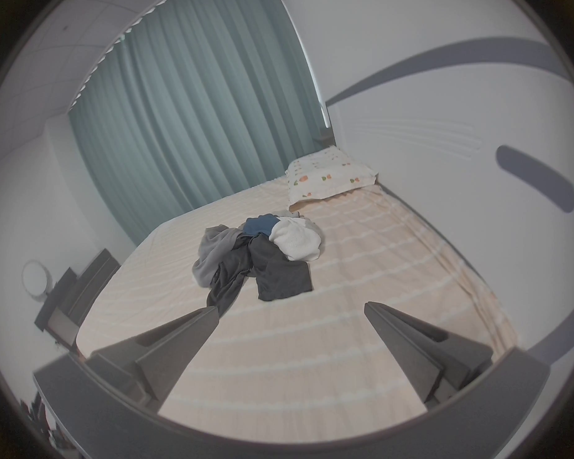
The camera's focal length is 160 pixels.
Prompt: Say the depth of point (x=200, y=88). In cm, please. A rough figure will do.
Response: approx. 107 centimetres

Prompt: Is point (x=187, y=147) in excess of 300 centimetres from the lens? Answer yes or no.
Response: no

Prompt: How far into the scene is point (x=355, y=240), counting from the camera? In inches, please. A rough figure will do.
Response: approx. 18 inches

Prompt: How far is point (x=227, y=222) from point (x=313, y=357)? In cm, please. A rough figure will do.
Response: approx. 79 centimetres

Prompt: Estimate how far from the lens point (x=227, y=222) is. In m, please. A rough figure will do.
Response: approx. 0.88 metres

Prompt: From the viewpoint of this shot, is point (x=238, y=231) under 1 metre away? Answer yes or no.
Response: yes

